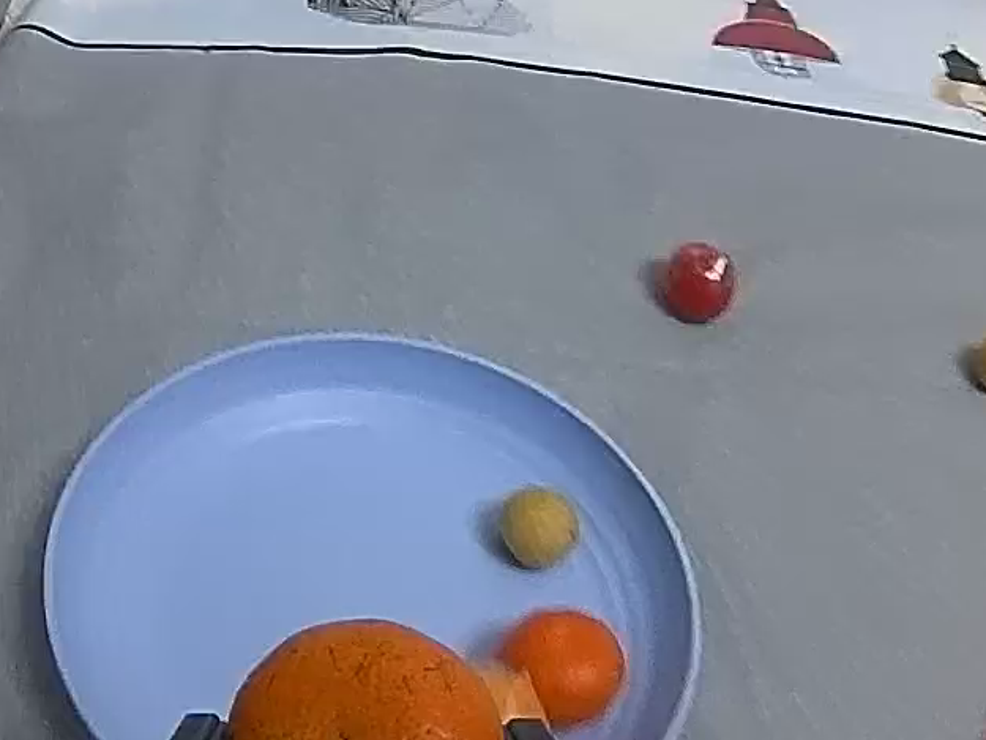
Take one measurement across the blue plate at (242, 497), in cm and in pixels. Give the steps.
Actual size ≈ 20.1 cm
Edge pixels: (45, 548), (693, 567)
Size in pixels = √((693 − 45)² + (567 − 548)²) = 648 px
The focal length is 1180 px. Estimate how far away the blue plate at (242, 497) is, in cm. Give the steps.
Distance = focal length × actual size / size in pixels = 1180 × 20.1 / 648 = 36.6 cm
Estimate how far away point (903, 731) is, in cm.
35.9
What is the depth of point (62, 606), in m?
0.328
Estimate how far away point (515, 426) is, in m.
0.406
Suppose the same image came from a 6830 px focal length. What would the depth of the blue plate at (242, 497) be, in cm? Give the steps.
Distance = focal length × actual size / size in pixels = 6830 × 20.1 / 648 = 211.9 cm
